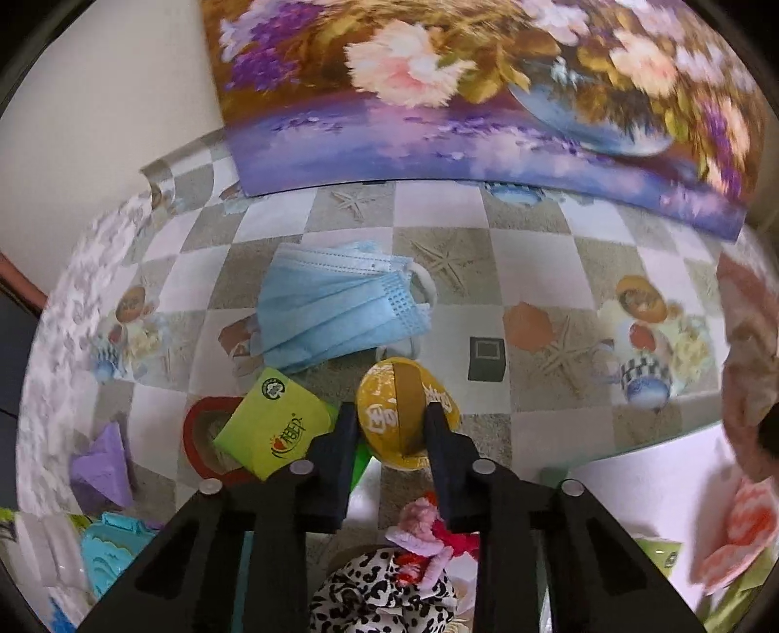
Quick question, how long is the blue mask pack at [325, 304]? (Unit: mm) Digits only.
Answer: 102
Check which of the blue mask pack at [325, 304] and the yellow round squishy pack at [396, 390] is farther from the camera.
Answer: blue mask pack
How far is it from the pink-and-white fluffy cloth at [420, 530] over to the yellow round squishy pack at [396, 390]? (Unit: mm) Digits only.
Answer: 61
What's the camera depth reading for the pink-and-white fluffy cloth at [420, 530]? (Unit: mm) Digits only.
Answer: 101
